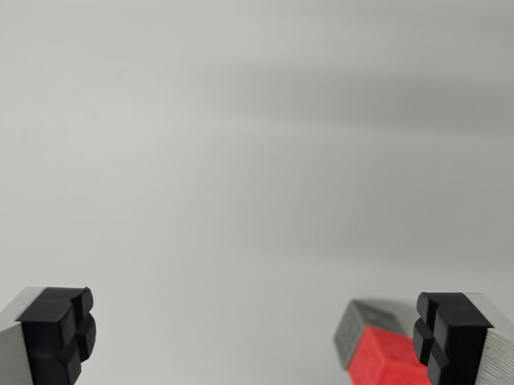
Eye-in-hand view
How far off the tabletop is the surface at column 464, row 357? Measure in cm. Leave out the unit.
33.3
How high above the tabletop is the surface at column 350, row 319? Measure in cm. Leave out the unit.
1.8
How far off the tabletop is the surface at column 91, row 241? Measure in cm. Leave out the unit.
0.0
